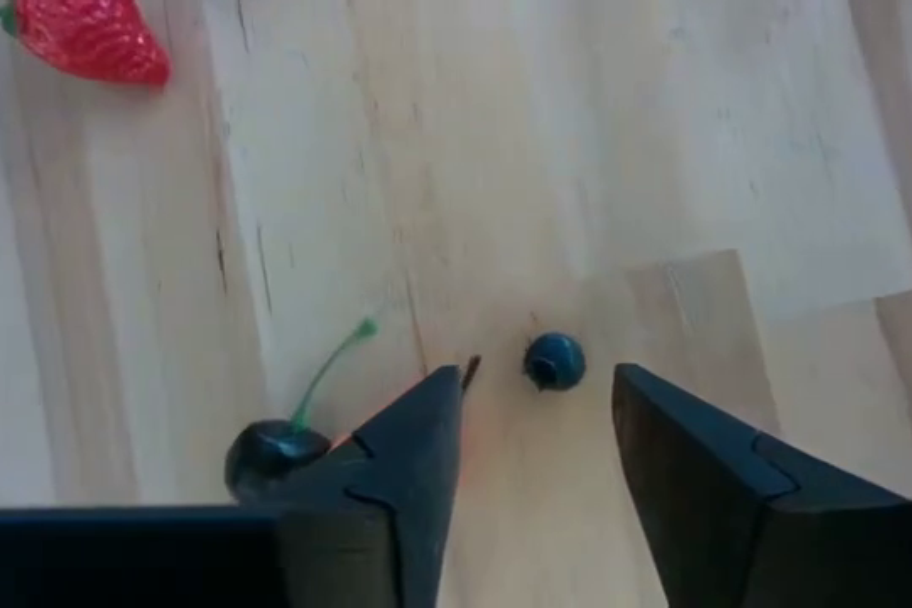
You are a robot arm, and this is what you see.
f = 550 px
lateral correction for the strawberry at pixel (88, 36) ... left
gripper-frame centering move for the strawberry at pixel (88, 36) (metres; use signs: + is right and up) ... [-0.12, 0.07]
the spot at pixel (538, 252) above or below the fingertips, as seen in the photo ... above
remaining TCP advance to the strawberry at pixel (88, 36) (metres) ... 0.06
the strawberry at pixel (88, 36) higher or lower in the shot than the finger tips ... higher
